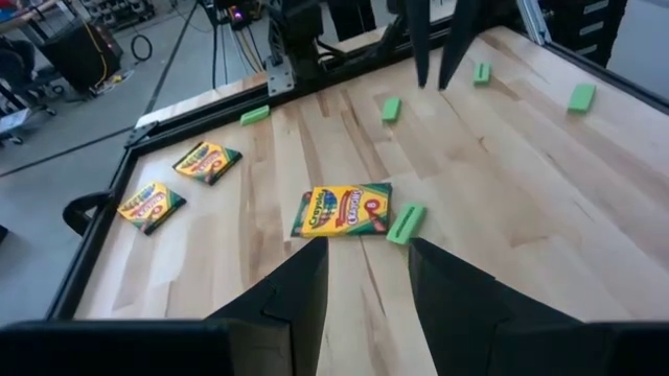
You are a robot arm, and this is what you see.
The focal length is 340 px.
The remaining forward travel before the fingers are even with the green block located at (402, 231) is 21.6 centimetres.
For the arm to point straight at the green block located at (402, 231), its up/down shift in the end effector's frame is 10.2 centimetres down.
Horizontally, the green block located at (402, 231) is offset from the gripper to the right.
